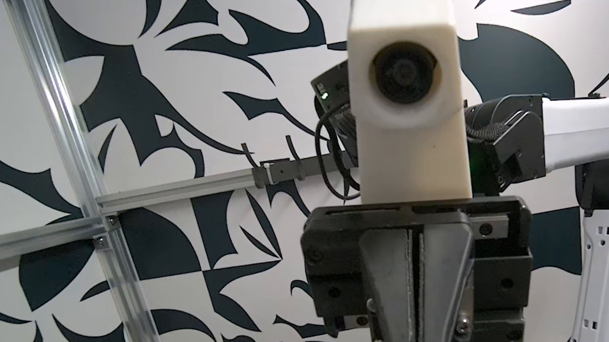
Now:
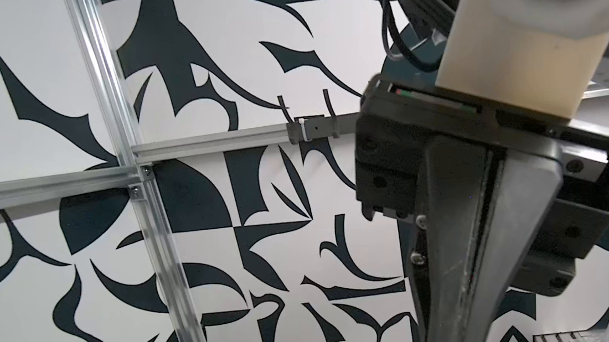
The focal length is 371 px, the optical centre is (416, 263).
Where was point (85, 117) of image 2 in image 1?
[47, 172]
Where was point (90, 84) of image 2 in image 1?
[52, 139]
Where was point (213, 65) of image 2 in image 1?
[178, 115]
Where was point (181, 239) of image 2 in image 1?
[149, 286]
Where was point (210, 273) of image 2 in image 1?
[180, 318]
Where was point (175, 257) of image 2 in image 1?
[143, 304]
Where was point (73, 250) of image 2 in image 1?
[34, 306]
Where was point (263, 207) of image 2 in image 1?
[232, 249]
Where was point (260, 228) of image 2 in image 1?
[229, 271]
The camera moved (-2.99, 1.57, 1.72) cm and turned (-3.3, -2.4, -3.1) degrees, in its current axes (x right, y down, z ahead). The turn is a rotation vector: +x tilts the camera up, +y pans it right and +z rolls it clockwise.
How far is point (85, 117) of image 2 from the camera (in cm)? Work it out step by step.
Match in image 1: (47, 172)
Lens distortion: small, but non-square pixels can throw off triangulation
Depth by eye ≈ 62.0 cm
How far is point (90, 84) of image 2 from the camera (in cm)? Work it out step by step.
Match in image 1: (52, 139)
Lens distortion: small, but non-square pixels can throw off triangulation
Depth by eye ≈ 63.2 cm
